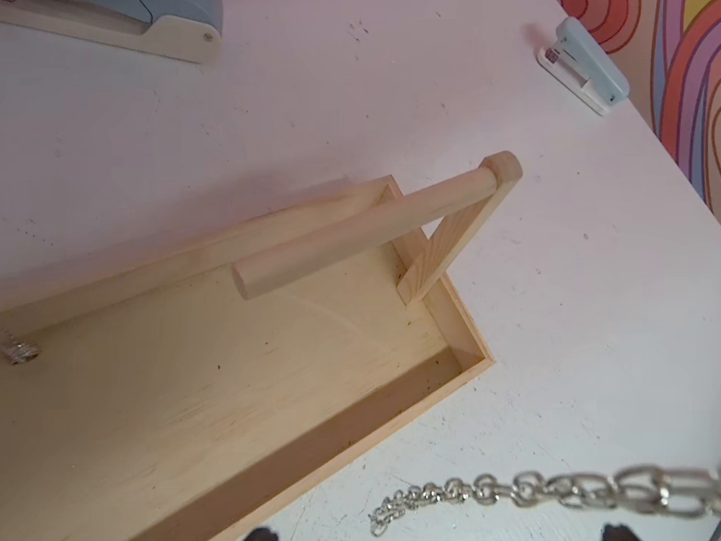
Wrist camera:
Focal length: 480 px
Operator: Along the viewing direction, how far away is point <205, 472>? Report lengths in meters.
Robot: 0.286 meters or so.
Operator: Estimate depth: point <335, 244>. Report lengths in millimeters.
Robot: I'd estimate 198 millimeters.
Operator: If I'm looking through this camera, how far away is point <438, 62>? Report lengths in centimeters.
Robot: Looks like 48.6 centimeters.
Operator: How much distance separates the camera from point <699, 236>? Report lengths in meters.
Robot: The depth is 0.503 meters.
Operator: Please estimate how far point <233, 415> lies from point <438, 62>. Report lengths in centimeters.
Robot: It comes to 36.7 centimeters.
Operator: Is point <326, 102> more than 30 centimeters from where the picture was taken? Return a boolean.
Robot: True
